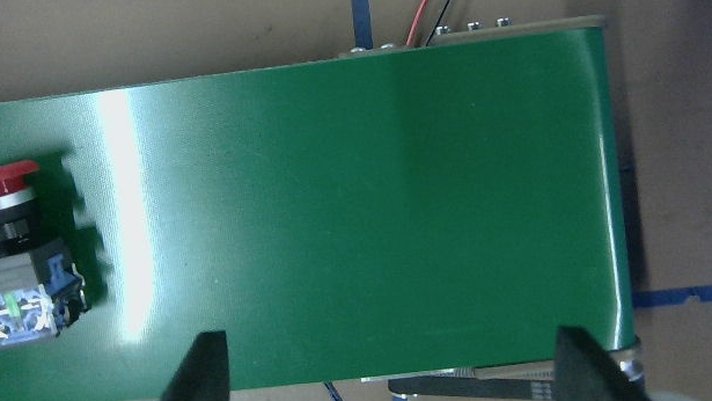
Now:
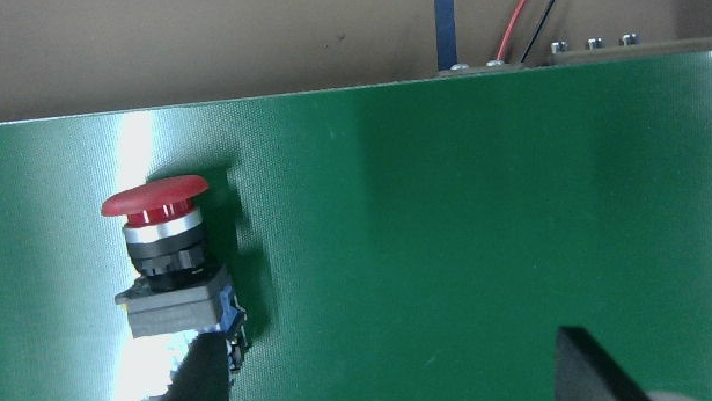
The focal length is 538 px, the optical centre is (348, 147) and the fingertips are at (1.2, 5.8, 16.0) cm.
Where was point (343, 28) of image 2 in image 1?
[270, 21]
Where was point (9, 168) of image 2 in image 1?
out of view
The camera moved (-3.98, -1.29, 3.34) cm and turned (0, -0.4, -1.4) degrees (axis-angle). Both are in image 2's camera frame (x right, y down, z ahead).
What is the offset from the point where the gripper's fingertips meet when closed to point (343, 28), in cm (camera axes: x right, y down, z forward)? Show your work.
Match in image 1: (270, 21)
Lens distortion: small
With the camera's turn undone = (270, 21) rotated by (0, 0.4, 1.4) degrees = (277, 19)
Disparity in x = 277 − 343 = -66 px
Pixels from centre = 277 − 348 = -71 px
Depth = (focal length × move right − pixels from centre × move ahead) ÷ disparity = (538 × (-3.98) − (-71) × 3.34) ÷ (-66) = (-2141.24 − (-237.14)) ÷ (-66) = -1904.1 ÷ (-66) = 28.8 cm
Right of the camera = (x − centre x) × depth ÷ focal length = (343 − 348) × 28.8 ÷ 538 = -0.3 cm
Down from the camera = (y − centre y) × depth ÷ focal length = (28 − 147) × 28.8 ÷ 538 = -6.4 cm
Offset = (right, down, depth) − fingertips = (-0.3, -6.4, 28.8) − (1.2, 5.8, 16.0) = (-1.5, -12.2, 12.8) cm
Between the fingers? no
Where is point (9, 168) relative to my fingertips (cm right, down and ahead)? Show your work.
Match in image 1: out of view, so can't triangulate
Estimated depth ≈ 22.7 cm
Right of the camera = (x − centre x) × depth ÷ focal length = (9 − 348) × 22.7 ÷ 538 = -14.3 cm
Down from the camera = (y − centre y) × depth ÷ focal length = (168 − 147) × 22.7 ÷ 538 = 0.9 cm
Offset = (right, down, depth) − fingertips = (-14.3, 0.9, 22.7) − (1.2, 5.8, 16.0) = (-15.5, -4.9, 6.7) cm
Between the fingers? no
